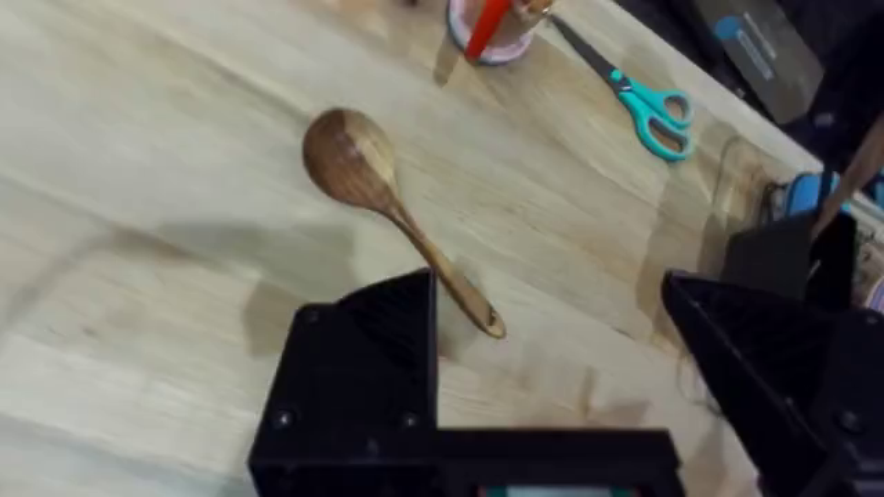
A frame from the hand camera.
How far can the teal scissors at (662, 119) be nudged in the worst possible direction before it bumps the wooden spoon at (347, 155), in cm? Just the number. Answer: 23.6
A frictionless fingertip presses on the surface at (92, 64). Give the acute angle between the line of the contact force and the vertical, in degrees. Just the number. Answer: 0
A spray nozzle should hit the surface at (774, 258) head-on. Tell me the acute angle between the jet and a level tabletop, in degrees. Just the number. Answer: 12
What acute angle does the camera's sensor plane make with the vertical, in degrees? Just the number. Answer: 67
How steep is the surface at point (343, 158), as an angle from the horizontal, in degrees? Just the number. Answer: 3
